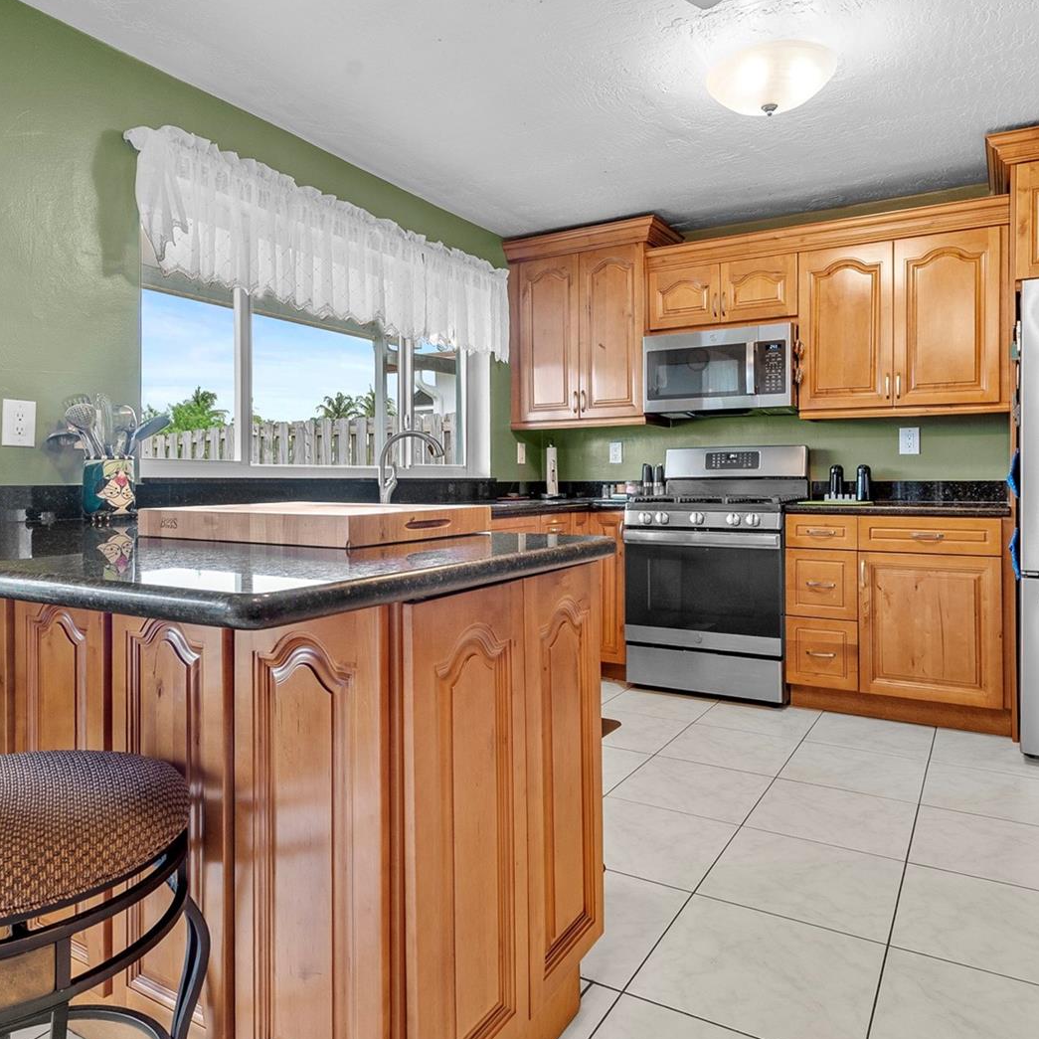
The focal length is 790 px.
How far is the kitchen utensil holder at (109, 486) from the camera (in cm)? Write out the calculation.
Edges: (109, 458), (109, 516)
True size ≈ 17.4 cm
Size in pixels = 516 − 458 = 58 px
Depth = focal length × true size ÷ size in pixels = 790 × 17.4 ÷ 58 = 237.0 cm
